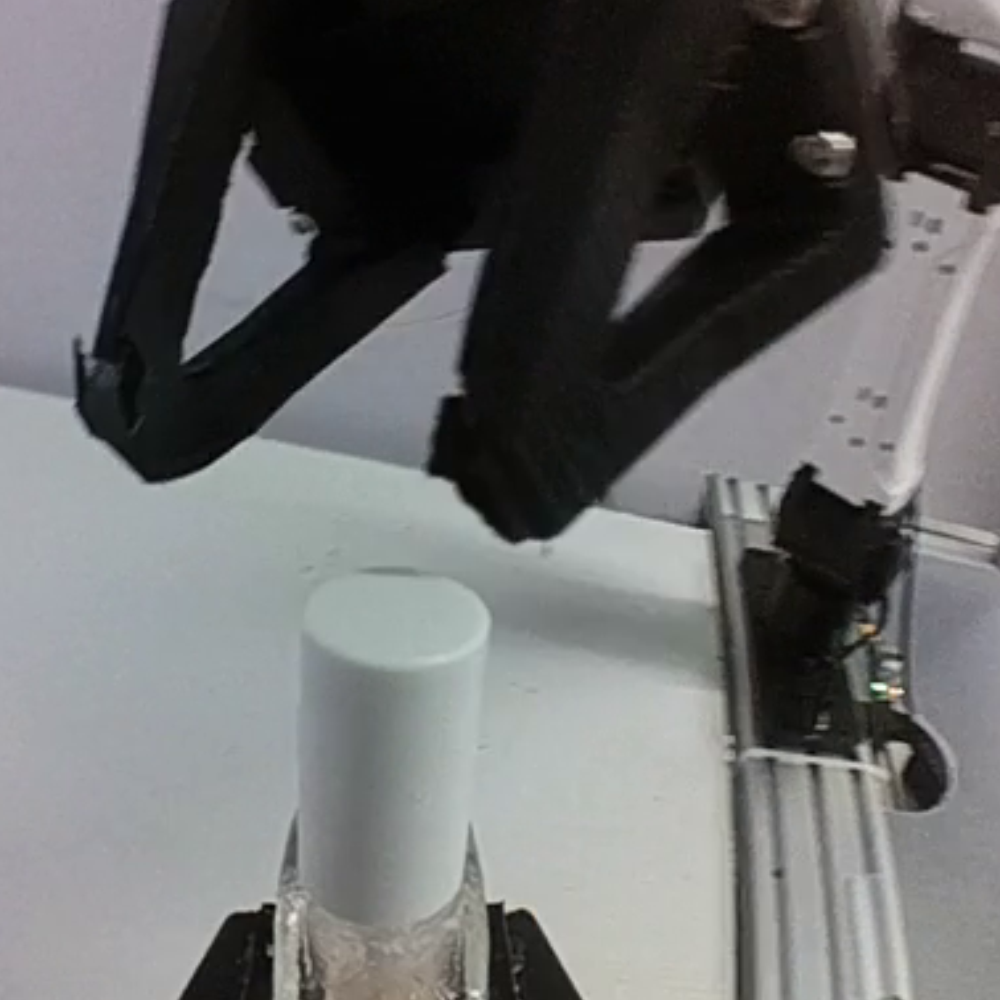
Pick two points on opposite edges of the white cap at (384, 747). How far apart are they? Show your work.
Physical size ≈ 1.5 cm
Edge pixels: (300, 741), (474, 755)
Apparent size = sqrt((474 - 300)^2 + (755 - 741)^2) = 175 px
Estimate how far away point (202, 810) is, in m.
0.456
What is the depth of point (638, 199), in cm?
8.4
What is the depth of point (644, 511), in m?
0.764
